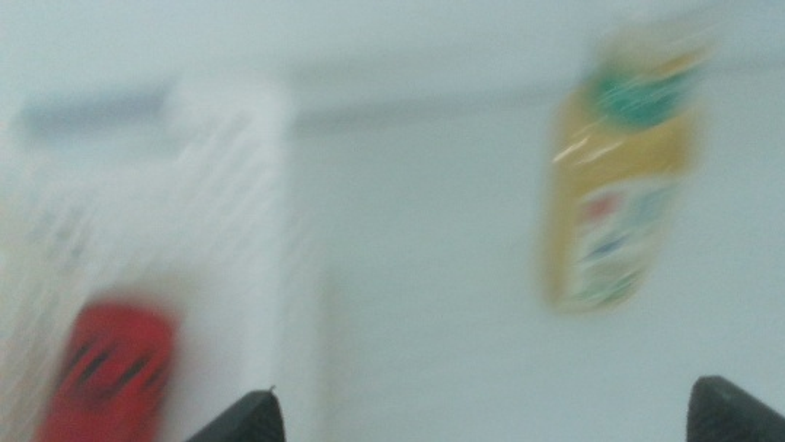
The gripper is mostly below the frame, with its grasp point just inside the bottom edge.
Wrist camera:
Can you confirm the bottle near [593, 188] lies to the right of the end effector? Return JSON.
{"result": true}
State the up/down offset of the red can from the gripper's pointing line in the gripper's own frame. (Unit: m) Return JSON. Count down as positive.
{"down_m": 0.129}
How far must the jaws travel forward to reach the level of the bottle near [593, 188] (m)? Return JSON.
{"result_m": 0.199}
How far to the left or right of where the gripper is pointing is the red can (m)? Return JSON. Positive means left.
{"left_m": 0.186}
